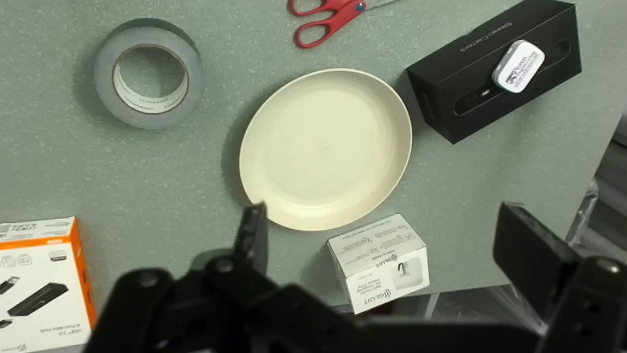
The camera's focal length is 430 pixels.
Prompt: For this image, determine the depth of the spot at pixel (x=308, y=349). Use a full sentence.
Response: Judging by eye, the spot at pixel (x=308, y=349) is 8.2 centimeters from the camera.

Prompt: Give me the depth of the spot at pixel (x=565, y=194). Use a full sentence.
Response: In camera coordinates, the spot at pixel (x=565, y=194) has a depth of 83.4 centimeters.

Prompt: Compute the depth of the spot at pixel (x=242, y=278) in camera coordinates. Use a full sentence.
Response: In camera coordinates, the spot at pixel (x=242, y=278) has a depth of 11.1 centimeters.

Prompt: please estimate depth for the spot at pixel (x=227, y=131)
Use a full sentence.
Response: The spot at pixel (x=227, y=131) has a depth from the camera of 58.0 centimeters.

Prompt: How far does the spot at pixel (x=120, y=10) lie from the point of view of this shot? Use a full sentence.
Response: From the lens, the spot at pixel (x=120, y=10) is about 47.5 centimeters away.

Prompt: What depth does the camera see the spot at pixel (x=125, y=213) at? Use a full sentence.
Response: The depth of the spot at pixel (x=125, y=213) is 60.1 centimeters.

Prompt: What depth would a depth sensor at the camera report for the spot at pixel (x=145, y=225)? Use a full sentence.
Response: From the lens, the spot at pixel (x=145, y=225) is about 61.9 centimeters away.

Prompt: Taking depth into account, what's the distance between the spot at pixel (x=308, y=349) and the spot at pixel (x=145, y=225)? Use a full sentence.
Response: The distance from the spot at pixel (x=308, y=349) to the spot at pixel (x=145, y=225) is 59.0 centimeters.

